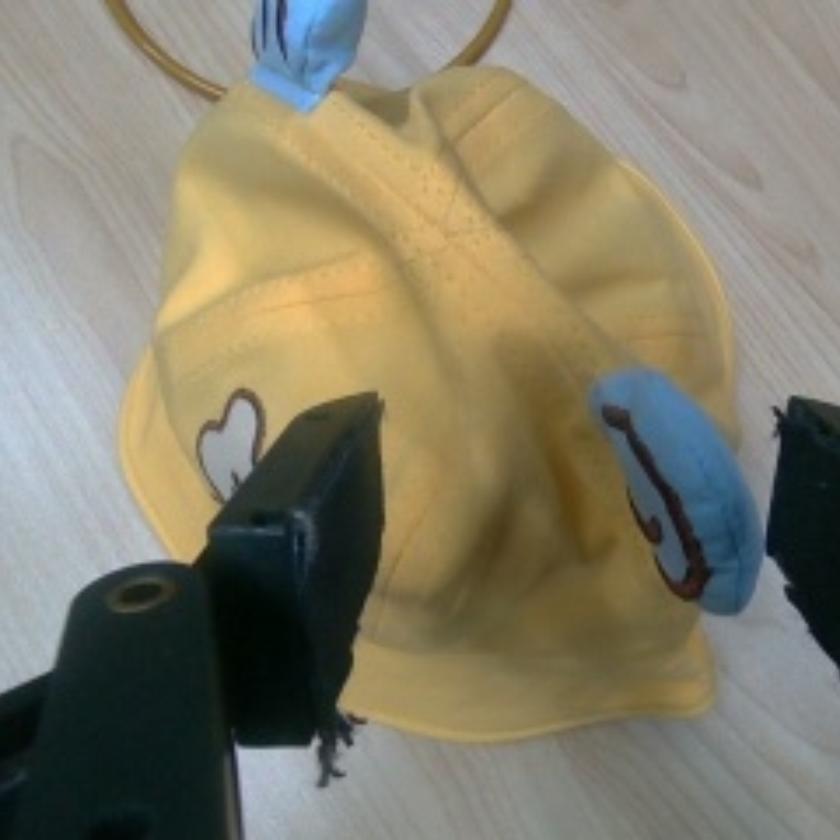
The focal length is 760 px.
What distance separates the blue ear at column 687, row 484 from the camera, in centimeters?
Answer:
11.3 cm
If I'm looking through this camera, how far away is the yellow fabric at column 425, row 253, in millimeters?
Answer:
128 mm
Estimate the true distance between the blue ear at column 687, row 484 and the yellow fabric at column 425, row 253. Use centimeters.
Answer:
5.7 cm
